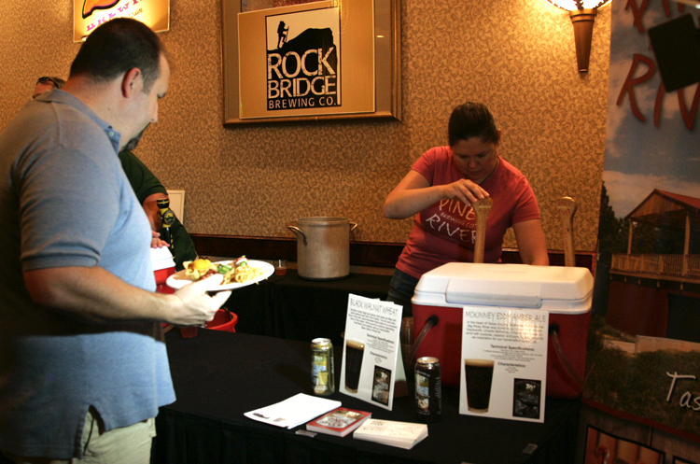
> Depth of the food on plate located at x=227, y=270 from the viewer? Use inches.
86.7 in
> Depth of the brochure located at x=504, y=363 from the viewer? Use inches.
76.3 in
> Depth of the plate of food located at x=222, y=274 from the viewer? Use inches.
85.3 in
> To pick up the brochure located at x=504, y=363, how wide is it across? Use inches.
8.2 in
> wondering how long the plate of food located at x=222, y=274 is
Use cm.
29.4 cm
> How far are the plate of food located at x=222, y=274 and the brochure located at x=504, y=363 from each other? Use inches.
30.7 in
